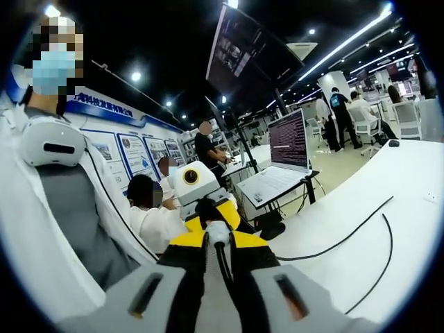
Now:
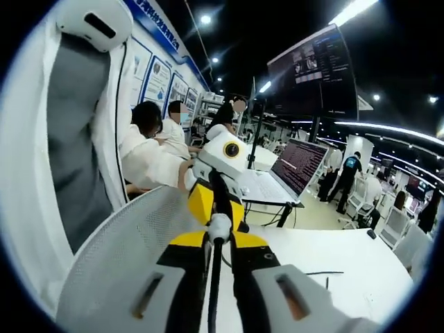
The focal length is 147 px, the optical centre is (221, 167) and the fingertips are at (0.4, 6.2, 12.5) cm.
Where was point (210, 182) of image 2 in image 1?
[196, 212]
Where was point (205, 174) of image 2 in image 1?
[192, 210]
